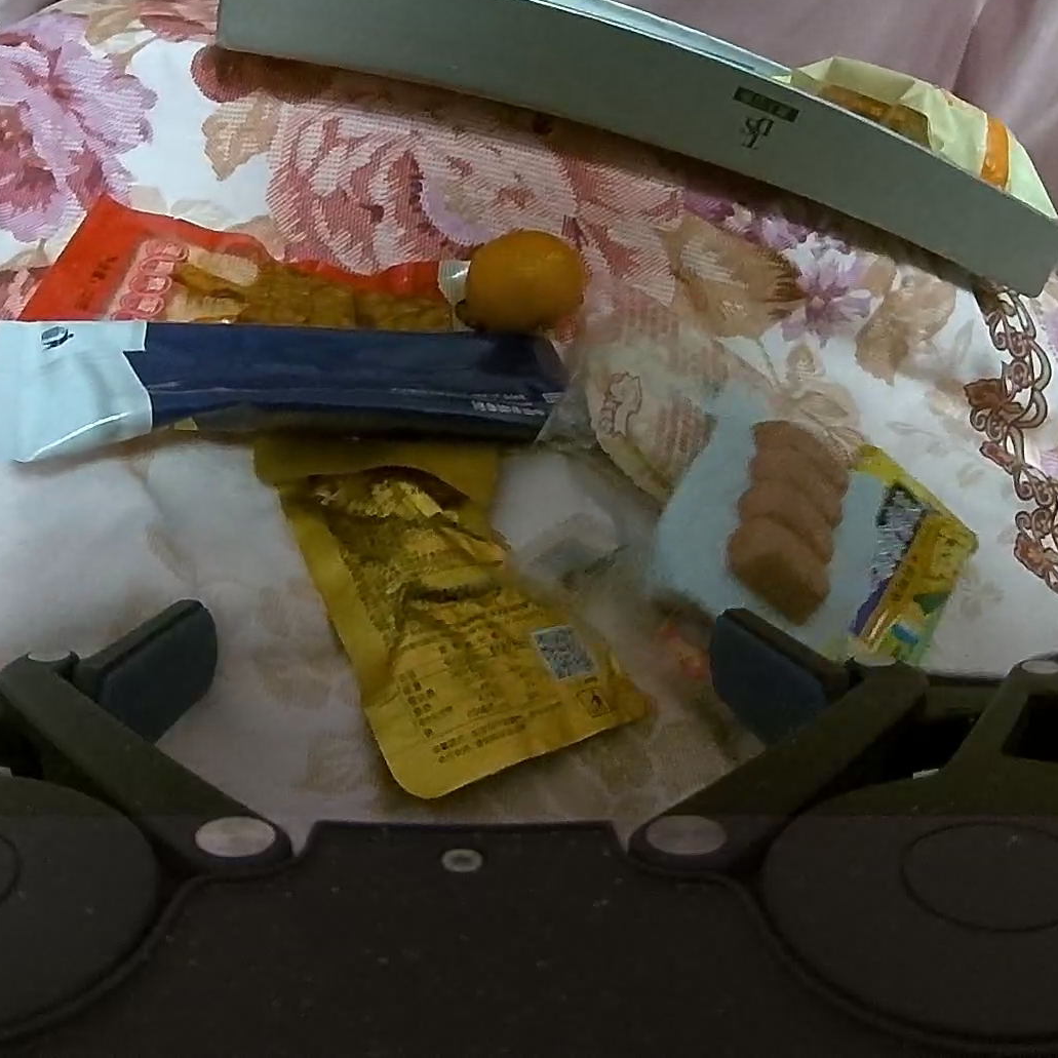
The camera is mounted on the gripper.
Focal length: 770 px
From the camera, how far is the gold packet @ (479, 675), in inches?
approximately 6.0 inches
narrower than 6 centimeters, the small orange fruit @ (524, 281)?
yep
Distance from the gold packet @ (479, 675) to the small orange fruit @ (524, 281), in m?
approximately 0.123 meters
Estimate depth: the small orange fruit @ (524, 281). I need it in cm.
approximately 22.9 centimeters
